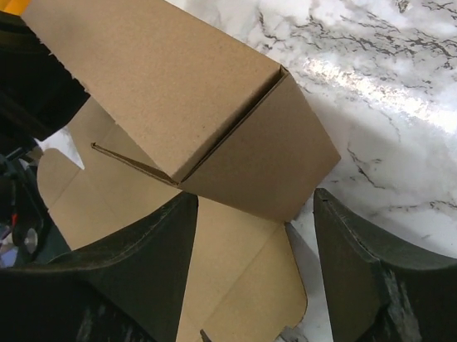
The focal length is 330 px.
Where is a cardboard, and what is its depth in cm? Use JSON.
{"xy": [224, 121], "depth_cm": 9.9}
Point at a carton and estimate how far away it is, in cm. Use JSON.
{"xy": [191, 111], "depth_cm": 10.4}
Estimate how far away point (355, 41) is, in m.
0.18
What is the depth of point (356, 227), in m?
0.10
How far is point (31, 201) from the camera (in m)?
0.40
